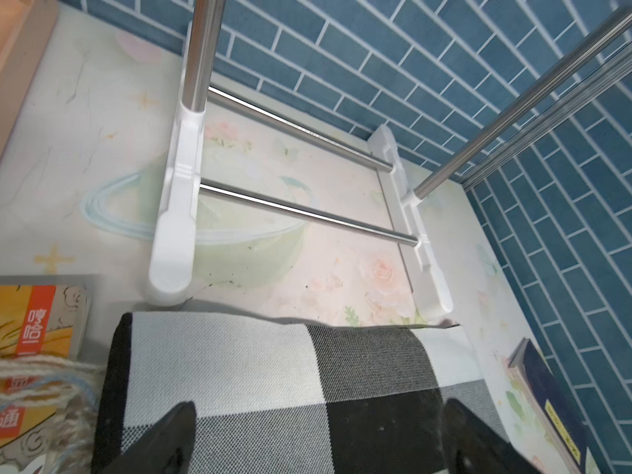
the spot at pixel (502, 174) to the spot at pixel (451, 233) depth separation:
5.3 inches
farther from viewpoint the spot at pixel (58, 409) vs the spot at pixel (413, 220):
The spot at pixel (413, 220)
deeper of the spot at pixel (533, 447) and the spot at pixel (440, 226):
The spot at pixel (440, 226)
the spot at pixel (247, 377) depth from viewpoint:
8.6 inches
